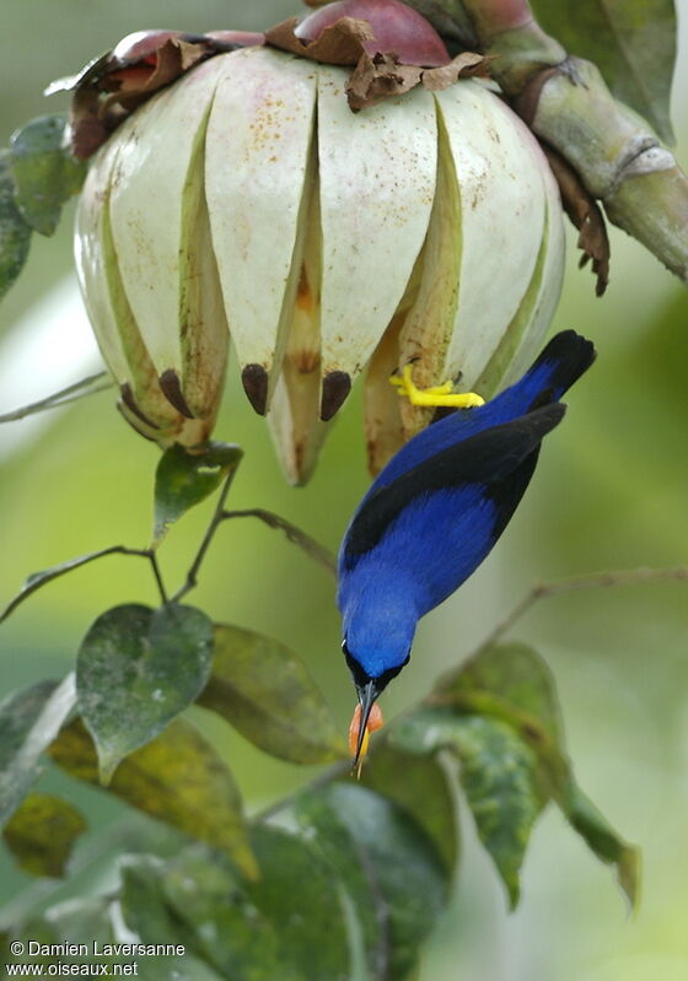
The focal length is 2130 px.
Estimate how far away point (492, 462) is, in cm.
42.4
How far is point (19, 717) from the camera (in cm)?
44.5
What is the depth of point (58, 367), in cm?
51.9
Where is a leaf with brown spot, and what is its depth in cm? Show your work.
Location: (168, 785)
Opposite edges: (63, 731), (245, 826)
Size in the image = √((245 − 63)² + (826 − 731)²) = 205 px
True size ≈ 4.4 cm
Distance = focal length × true size / size in the image = 2130 × 4.4 / 205 = 45.7 cm
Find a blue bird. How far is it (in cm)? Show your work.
Location: (441, 515)
Opposite edges: (356, 761), (566, 330)
Size in the image = √((566 − 356)² + (761 − 330)²) = 479 px
True size ≈ 9.7 cm
Distance = focal length × true size / size in the image = 2130 × 9.7 / 479 = 43.1 cm
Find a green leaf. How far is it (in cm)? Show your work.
Location: (541, 729)
Opposite edges: (479, 653), (637, 891)
Size in the image = √((637 − 479)² + (891 − 653)²) = 286 px
True size ≈ 6.6 cm
Distance = focal length × true size / size in the image = 2130 × 6.6 / 286 = 49.2 cm
